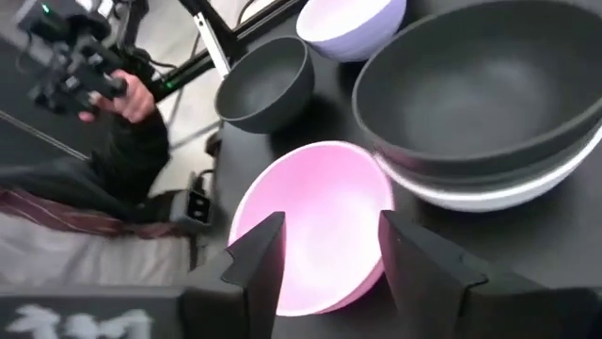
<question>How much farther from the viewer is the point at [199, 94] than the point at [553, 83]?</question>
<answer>99.7 in more distance.</answer>
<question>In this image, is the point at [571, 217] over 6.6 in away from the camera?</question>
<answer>yes</answer>
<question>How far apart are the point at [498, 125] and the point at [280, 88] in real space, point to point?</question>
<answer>About 11.6 in apart.</answer>
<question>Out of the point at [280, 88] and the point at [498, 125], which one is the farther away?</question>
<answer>The point at [280, 88] is the farther one.</answer>
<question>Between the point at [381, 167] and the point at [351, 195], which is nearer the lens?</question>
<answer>The point at [381, 167] sits closer.</answer>
